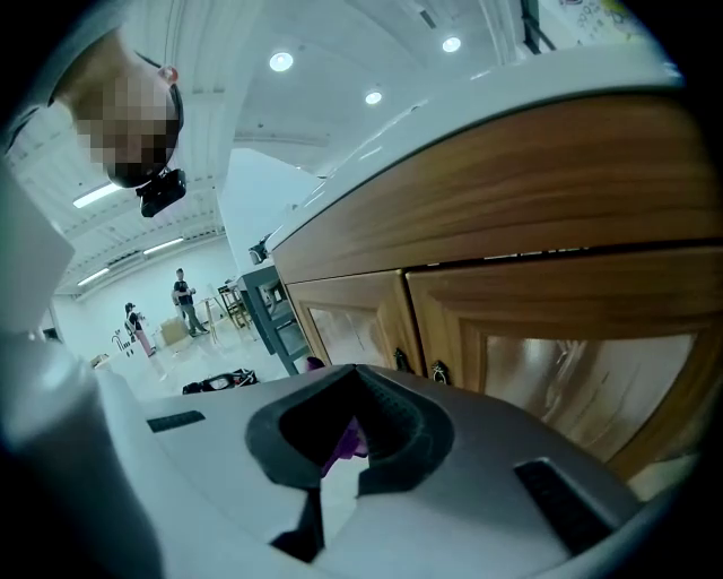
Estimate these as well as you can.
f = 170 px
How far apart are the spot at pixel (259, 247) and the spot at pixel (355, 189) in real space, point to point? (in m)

3.106 m

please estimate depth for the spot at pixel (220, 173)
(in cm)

203.8 cm

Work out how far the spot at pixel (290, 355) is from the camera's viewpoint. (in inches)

37.7 in

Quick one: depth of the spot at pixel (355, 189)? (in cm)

12.6 cm

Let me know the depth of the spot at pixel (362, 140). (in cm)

584.1 cm

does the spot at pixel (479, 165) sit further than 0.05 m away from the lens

yes

